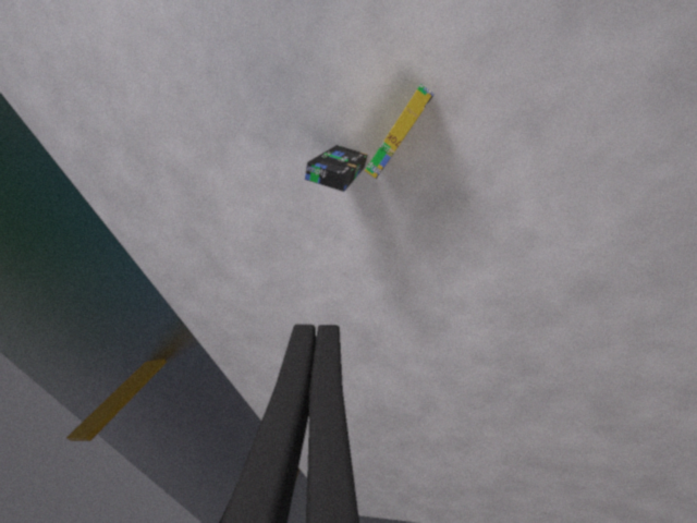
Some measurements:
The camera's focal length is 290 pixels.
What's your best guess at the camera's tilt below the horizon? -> 57°
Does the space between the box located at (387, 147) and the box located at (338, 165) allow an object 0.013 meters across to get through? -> No
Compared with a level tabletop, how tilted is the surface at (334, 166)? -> 88°
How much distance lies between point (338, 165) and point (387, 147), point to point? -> 0.046 meters
